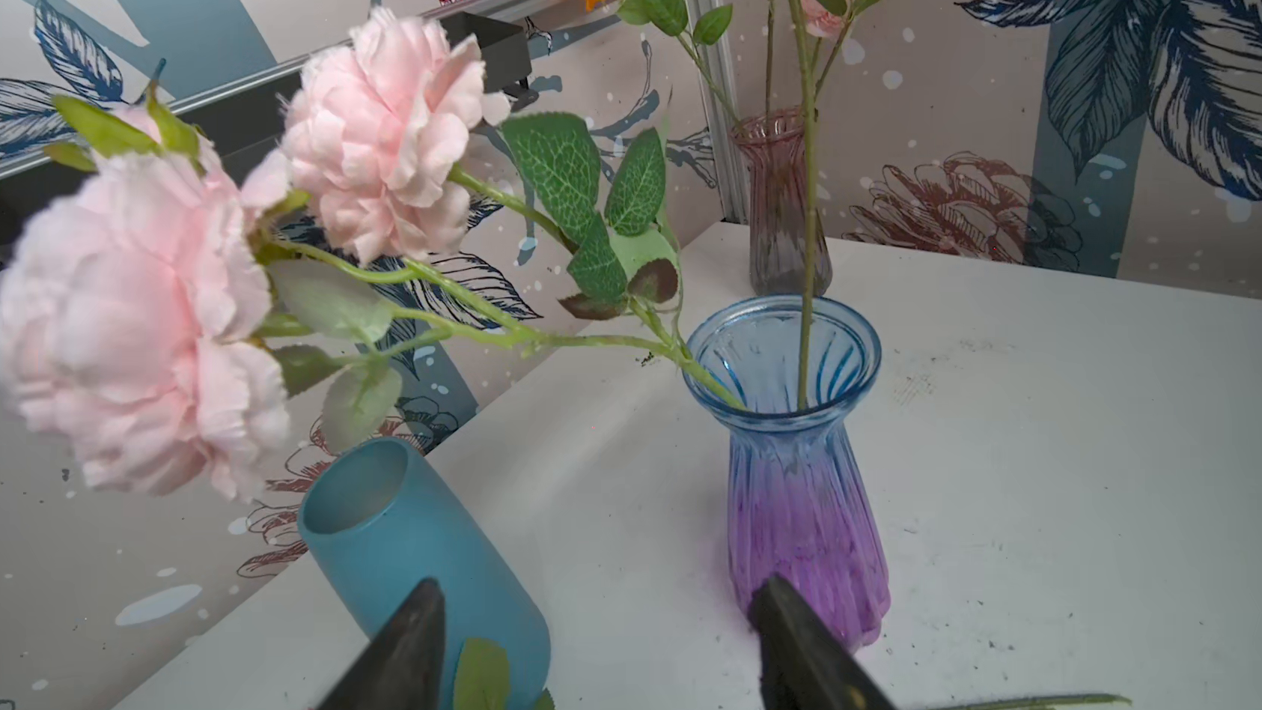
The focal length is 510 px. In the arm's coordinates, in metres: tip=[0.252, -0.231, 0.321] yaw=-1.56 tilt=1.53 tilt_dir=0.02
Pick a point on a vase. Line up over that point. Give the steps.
Vase: pixel (798, 511)
Going straight down, the gripper lands: below the picture
Offset right in the picture ≈ 0.069 m
Offset up in the picture ≈ 0.139 m
Picture right, in the arm's axes = (cos(yaw), sin(yaw)) = (cos(-1.56), sin(-1.56)) = (0.011, -1.000)
Picture up, in the arm's axes = (-sin(yaw), cos(yaw)) = (1.000, 0.011)
Move = offset right × picture right + offset up × picture up = 0.069 × (0.011, -1.000) + 0.139 × (1.000, 0.011) = (0.140, -0.067) m
Goal = tip + move = (0.252, -0.231) + (0.140, -0.067) = (0.392, -0.298) m
Distance to move = √(0.140² + (-0.067)²) = 0.155 m
Lined up before moving (within 0.02 m)? 0.155 ≥ 0.02, so no
